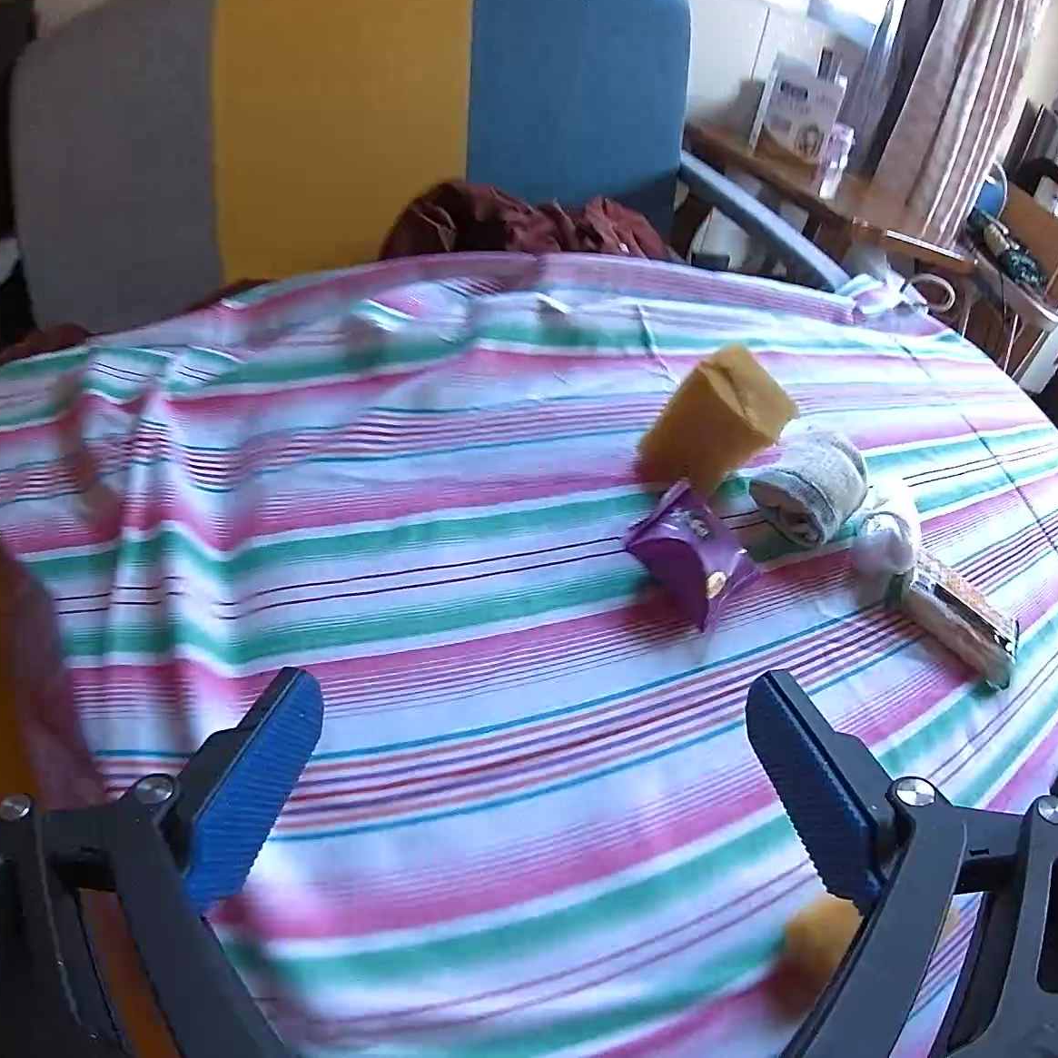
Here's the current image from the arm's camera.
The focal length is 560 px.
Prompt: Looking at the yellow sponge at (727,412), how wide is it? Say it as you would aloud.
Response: five centimetres

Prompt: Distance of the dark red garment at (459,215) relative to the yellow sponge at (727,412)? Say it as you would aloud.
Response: forty-two centimetres

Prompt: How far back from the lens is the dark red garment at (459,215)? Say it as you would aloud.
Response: fifty-three centimetres

